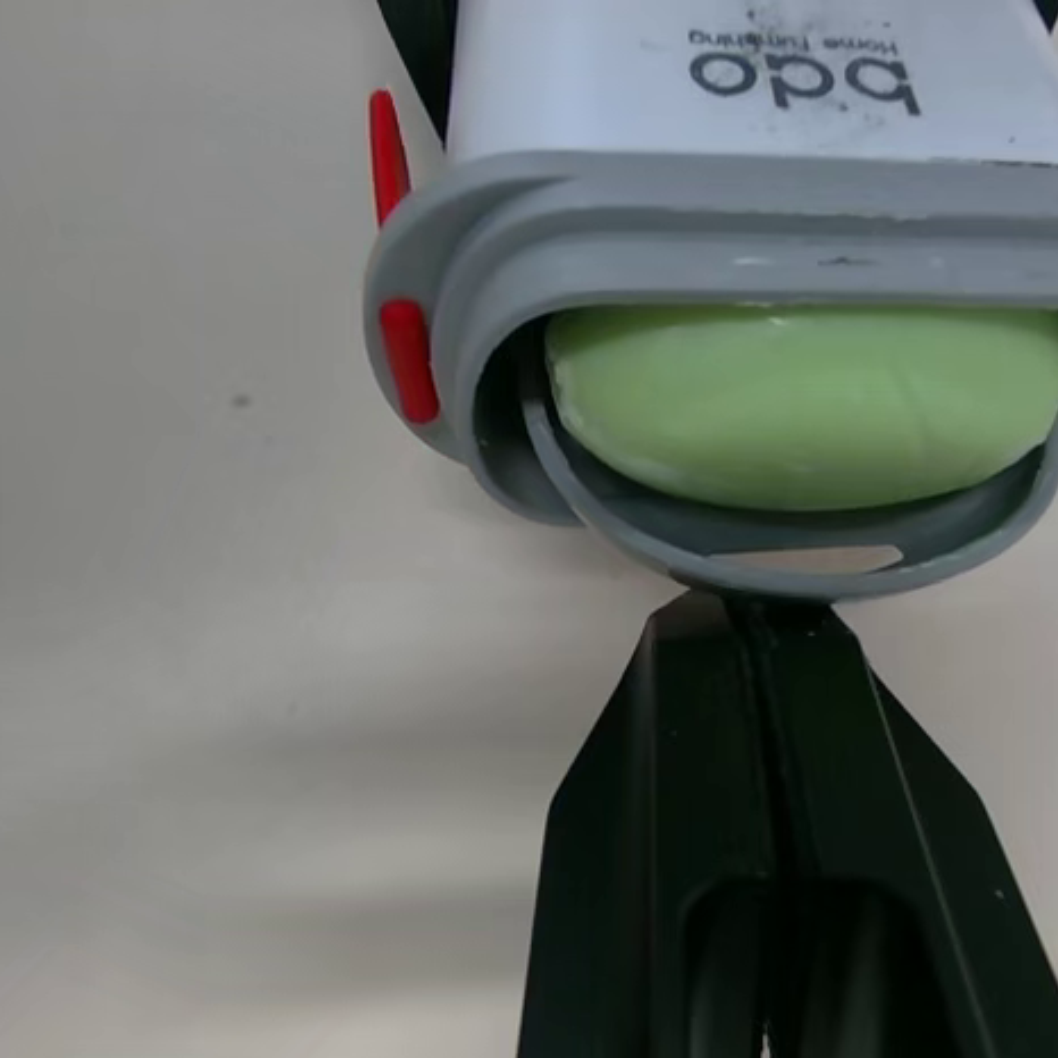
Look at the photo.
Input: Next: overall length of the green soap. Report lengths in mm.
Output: About 45 mm, I think.
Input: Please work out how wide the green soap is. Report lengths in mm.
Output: Something like 17 mm.
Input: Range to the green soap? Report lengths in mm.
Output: Roughly 73 mm from the viewpoint.
